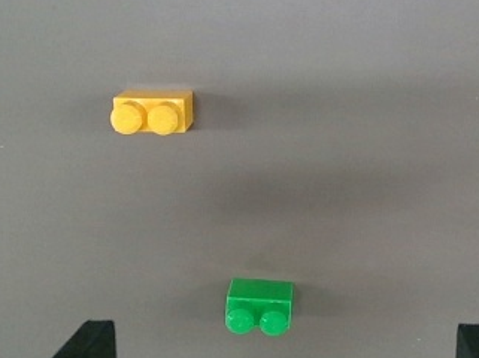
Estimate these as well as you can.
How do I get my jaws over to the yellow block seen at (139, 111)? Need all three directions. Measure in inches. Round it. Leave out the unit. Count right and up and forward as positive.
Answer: (-6, 2, 13)
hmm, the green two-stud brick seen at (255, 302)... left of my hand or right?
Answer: left
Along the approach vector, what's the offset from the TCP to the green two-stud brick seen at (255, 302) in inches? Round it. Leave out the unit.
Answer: 15
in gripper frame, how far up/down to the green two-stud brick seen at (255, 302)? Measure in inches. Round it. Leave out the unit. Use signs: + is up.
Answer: -6
